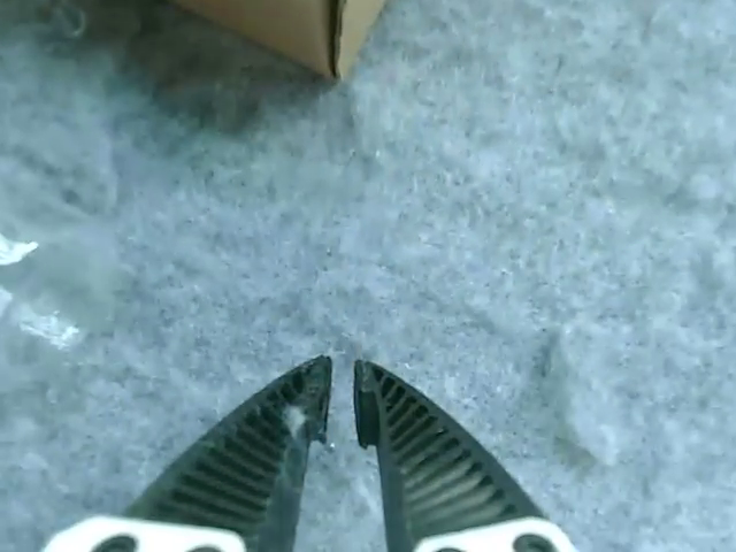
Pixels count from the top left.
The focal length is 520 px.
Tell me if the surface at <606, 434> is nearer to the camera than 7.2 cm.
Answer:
no
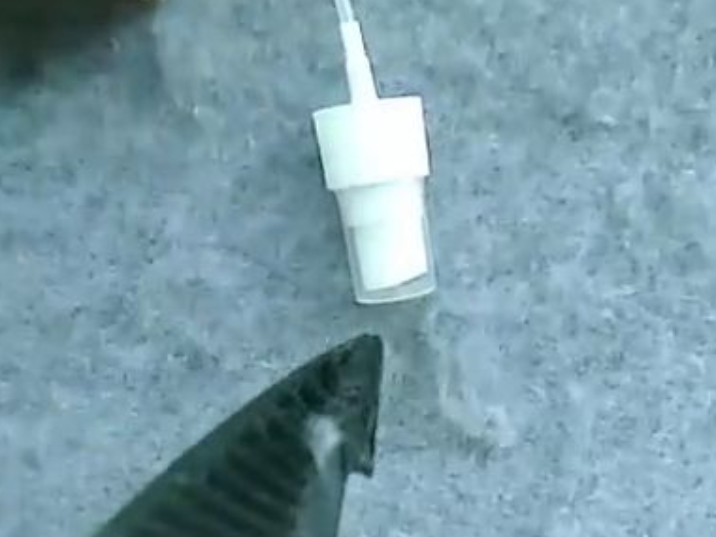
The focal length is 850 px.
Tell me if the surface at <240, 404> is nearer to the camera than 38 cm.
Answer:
yes
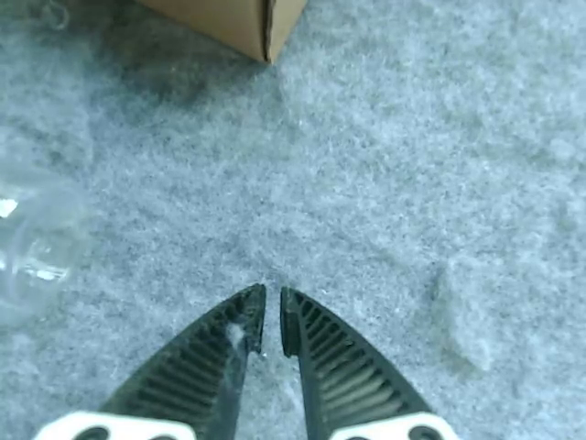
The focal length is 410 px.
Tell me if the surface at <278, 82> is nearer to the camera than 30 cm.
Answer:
yes
